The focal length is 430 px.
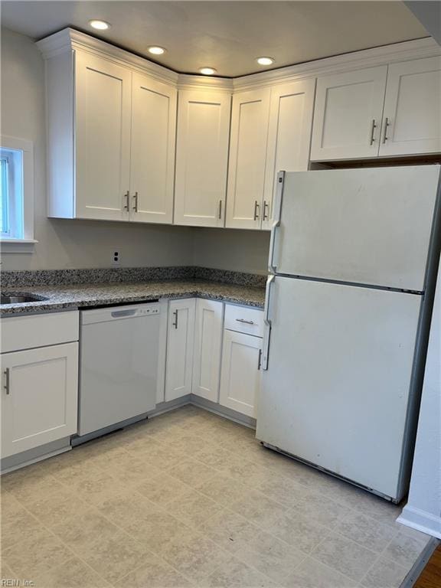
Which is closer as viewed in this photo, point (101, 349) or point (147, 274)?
point (101, 349)

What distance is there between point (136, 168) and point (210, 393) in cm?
168

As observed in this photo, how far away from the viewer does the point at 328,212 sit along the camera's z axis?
7.59 feet

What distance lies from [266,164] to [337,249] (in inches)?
41.7

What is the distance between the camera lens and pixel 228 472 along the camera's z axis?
2.47m

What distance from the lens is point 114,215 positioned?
289 centimetres

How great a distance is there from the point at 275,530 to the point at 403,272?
53.5 inches

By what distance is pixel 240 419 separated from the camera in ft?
10.2

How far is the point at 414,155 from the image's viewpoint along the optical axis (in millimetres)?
2443

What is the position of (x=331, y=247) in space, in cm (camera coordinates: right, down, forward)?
(60, -25, 232)

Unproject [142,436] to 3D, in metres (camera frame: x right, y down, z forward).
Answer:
(-0.51, 0.93, 2.82)

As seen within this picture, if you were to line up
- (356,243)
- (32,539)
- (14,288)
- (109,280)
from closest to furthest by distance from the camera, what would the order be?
(32,539) < (356,243) < (14,288) < (109,280)

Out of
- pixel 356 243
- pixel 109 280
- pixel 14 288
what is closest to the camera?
pixel 356 243

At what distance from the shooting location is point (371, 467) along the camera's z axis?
226cm

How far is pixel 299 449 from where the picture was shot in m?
2.55

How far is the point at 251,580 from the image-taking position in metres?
1.72

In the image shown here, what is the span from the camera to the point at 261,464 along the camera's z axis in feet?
8.46

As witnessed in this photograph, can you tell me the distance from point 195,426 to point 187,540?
3.64ft

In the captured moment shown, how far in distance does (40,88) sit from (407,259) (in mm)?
2413

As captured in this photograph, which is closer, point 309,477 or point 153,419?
point 309,477

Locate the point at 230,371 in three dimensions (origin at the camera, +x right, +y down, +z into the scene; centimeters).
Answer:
(7, 54, 301)

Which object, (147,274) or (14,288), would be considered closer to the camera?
(14,288)

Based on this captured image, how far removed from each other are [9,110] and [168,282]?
1608 millimetres
